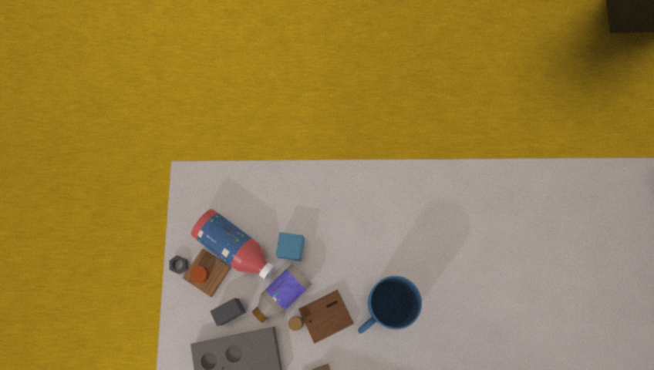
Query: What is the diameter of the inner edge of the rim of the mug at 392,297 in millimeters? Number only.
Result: 85
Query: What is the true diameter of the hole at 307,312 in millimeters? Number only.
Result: 13
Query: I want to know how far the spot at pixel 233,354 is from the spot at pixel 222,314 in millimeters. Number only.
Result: 79
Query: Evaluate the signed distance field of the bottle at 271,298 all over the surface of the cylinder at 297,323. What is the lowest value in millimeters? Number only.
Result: 18
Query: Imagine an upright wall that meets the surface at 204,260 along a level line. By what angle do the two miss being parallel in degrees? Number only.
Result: 90
